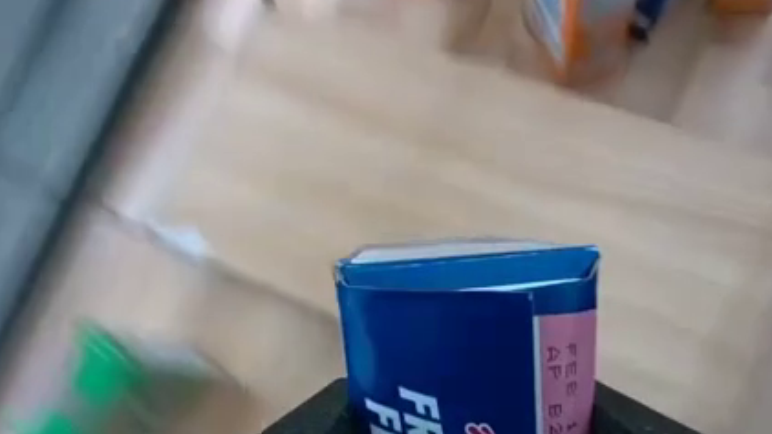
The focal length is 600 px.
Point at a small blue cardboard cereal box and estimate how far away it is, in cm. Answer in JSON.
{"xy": [467, 422], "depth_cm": 8.6}
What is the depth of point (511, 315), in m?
0.080
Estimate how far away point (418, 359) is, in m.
0.085
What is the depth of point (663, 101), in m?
0.426
